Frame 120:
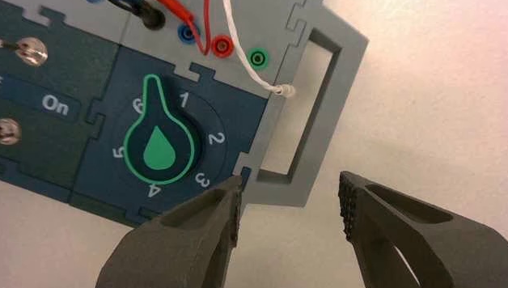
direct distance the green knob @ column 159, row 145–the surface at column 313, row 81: 0.15 metres
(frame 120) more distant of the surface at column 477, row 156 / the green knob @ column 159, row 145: the surface at column 477, row 156
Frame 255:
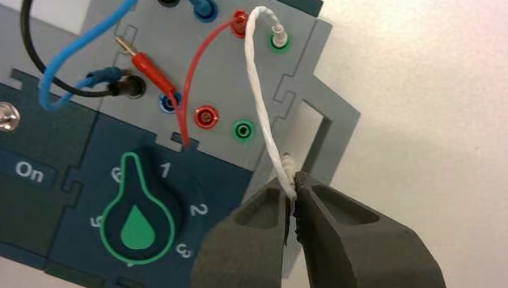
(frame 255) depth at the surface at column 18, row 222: 0.22 metres
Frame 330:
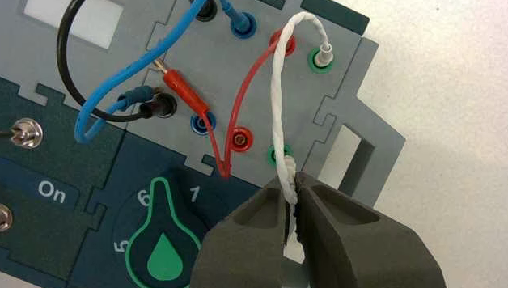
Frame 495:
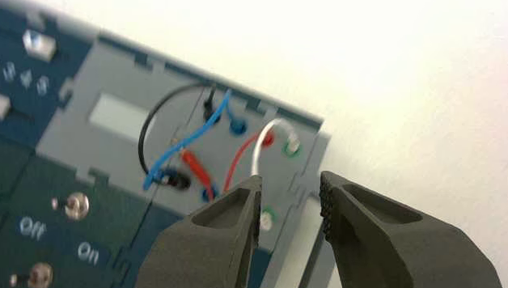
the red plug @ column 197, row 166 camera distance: 0.26 metres
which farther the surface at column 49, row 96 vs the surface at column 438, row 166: the surface at column 438, row 166
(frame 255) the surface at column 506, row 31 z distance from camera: 0.27 metres
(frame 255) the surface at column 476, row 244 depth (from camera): 0.31 metres
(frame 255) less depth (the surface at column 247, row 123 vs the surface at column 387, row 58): the surface at column 247, row 123
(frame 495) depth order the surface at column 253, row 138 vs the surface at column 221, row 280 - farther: the surface at column 253, row 138
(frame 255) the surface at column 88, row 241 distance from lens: 0.22 metres
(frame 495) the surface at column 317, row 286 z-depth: 0.26 metres
